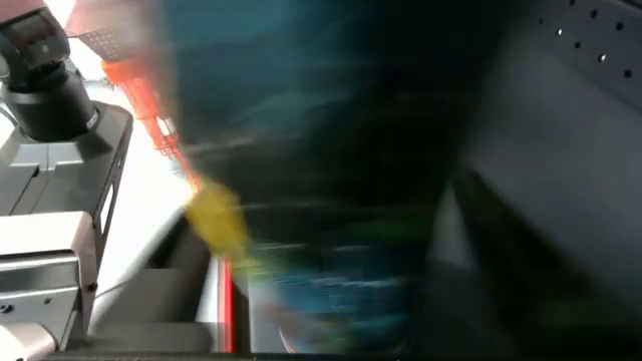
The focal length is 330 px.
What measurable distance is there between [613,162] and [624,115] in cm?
5.2

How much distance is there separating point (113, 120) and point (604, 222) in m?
0.560

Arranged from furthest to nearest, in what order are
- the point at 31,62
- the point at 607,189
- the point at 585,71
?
the point at 31,62 → the point at 585,71 → the point at 607,189

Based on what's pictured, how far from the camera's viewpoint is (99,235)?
383mm

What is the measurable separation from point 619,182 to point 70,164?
559 millimetres

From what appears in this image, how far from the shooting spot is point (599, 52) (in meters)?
0.269

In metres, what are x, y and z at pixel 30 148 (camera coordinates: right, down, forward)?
(-0.364, -0.040, 0.409)

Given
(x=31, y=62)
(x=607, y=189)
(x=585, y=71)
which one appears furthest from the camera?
(x=31, y=62)

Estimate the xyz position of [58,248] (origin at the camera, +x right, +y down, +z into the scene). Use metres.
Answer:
(-0.269, 0.070, 0.335)

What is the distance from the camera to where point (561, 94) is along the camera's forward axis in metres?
0.294

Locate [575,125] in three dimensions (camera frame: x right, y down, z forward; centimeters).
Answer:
(21.1, -4.5, 26.7)

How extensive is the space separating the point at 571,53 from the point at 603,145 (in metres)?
0.100

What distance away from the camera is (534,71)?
32.0 cm

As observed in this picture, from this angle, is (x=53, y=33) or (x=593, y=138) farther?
(x=53, y=33)

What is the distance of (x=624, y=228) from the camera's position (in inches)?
7.90

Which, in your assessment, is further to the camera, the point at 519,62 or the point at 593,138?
the point at 519,62

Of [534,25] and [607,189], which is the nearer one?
[607,189]

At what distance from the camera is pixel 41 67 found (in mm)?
376

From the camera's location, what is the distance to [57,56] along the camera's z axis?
378 millimetres

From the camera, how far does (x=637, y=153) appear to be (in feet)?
0.784

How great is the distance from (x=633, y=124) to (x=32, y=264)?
1.824ft

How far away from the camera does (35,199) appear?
37.5 centimetres

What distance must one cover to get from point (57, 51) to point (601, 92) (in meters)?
0.556
